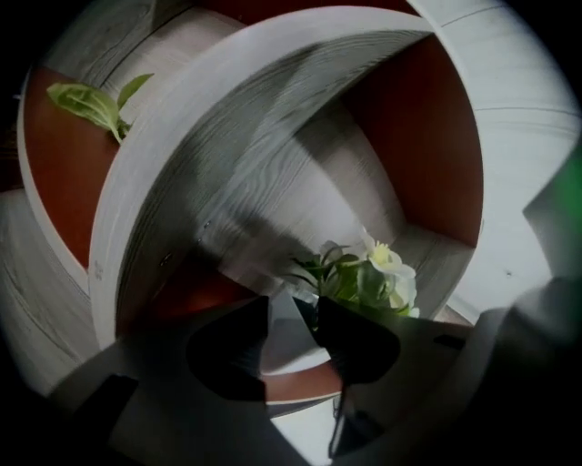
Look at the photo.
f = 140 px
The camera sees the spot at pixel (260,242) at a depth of 6 in.
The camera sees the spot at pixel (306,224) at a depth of 7 in.
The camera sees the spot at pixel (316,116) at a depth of 5 in.
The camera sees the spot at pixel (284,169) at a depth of 6 in.
